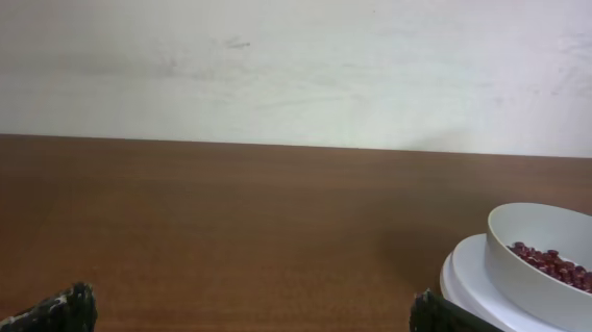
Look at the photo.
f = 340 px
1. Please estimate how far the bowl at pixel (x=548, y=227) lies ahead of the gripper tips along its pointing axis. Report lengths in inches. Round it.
8
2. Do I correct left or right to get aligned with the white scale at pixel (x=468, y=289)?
right
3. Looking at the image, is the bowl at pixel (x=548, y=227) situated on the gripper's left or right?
right
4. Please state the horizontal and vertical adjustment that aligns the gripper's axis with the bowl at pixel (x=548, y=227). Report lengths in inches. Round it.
right 11 and down 4
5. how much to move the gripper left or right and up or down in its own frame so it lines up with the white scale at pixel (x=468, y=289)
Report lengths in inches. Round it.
right 7 and down 5
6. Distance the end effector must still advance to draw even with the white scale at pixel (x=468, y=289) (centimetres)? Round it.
14
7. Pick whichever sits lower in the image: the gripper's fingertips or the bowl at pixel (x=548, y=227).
the gripper's fingertips
